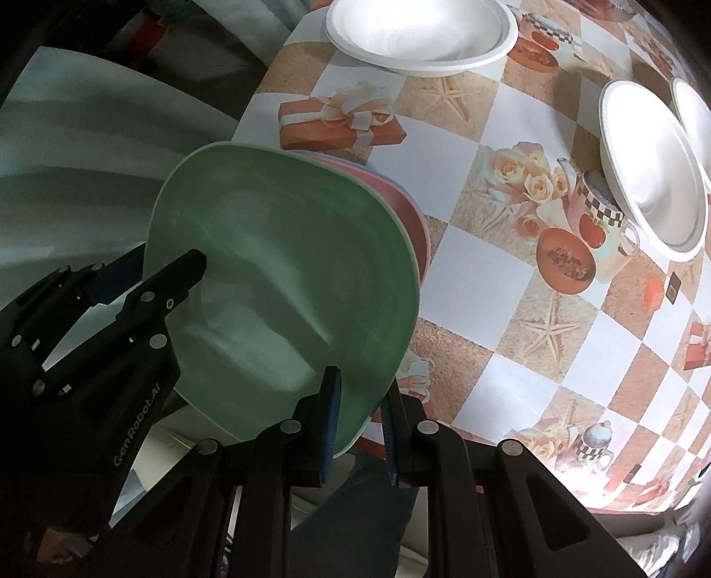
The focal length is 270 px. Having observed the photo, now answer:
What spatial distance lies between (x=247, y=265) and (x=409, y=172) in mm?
99

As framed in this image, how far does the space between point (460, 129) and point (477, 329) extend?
11.3cm

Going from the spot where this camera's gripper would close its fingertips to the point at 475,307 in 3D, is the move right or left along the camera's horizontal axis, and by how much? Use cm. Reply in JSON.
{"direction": "right", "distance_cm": 6.5}

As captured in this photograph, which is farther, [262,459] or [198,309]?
[198,309]

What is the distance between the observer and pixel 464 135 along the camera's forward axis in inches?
4.78

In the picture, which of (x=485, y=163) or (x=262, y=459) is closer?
(x=262, y=459)

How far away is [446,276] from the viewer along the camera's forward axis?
0.142 metres

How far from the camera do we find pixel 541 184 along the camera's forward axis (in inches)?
4.50

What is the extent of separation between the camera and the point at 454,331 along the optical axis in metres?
0.147

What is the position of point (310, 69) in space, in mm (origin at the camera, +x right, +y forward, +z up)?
(-30, 136, 160)

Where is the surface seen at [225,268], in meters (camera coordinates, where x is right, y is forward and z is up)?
(-0.067, 0.131, 0.018)

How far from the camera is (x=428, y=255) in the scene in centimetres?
14.2

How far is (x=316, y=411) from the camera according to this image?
0.089 m

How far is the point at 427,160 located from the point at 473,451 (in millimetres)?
137

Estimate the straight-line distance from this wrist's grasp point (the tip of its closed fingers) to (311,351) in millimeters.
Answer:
27

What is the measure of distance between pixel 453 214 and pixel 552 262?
2.49 inches

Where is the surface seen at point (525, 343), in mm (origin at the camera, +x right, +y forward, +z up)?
(99, 136, -23)

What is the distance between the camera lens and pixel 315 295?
0.128 meters

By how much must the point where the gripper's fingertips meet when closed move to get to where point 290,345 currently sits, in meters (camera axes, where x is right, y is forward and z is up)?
(-0.034, 0.011, 0.014)

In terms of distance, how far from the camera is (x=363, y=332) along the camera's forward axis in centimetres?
12.4

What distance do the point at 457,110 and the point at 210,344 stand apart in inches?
7.69

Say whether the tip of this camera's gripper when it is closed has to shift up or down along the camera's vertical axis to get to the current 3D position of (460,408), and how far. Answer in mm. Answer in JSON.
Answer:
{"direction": "down", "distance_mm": 30}

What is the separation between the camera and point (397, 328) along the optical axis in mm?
111

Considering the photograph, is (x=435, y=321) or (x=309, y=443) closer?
(x=309, y=443)

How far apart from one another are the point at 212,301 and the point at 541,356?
0.193 m
